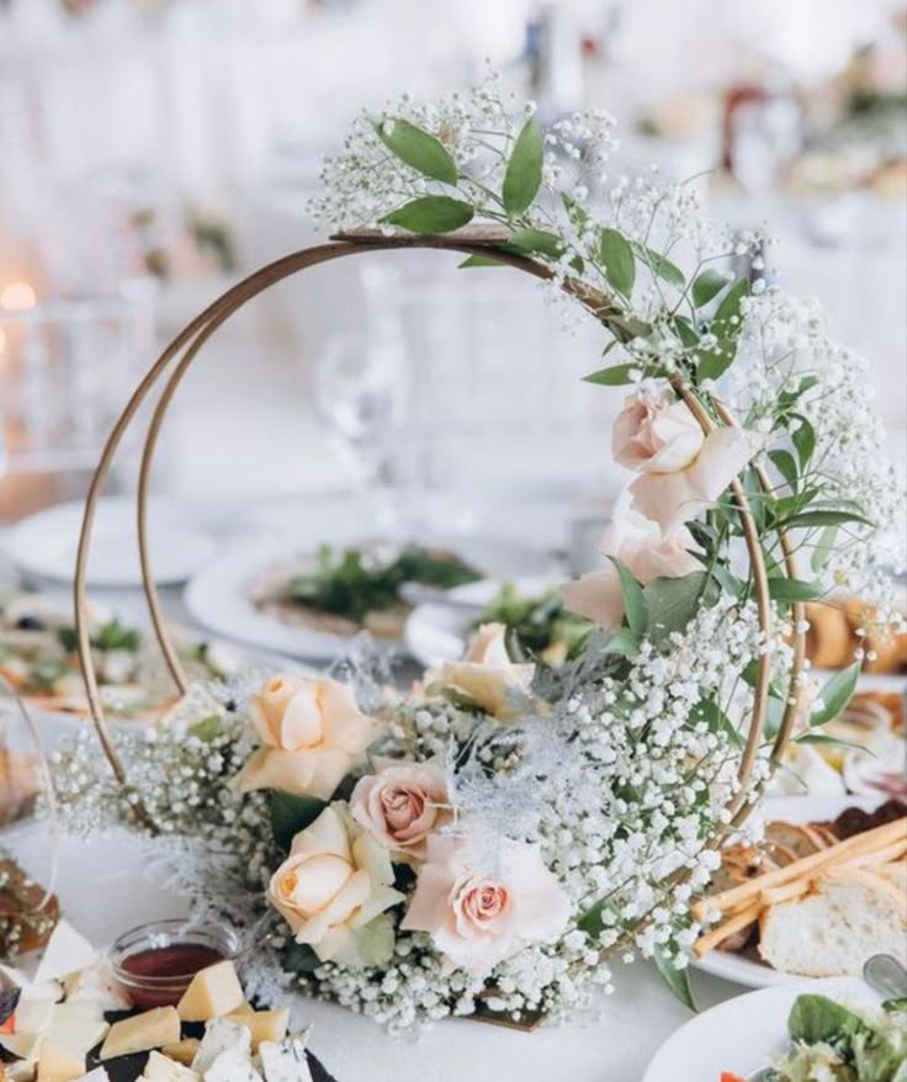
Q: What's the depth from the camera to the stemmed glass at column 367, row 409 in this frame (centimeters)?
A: about 191.9 cm
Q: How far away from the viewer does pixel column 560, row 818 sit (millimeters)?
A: about 1154 mm
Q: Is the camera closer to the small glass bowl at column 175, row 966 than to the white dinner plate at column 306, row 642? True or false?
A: true
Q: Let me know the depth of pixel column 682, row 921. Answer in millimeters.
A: about 1181 mm
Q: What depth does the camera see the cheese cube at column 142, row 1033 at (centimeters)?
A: about 114.0 cm
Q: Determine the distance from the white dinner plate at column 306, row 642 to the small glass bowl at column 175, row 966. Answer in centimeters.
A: about 47.1 cm
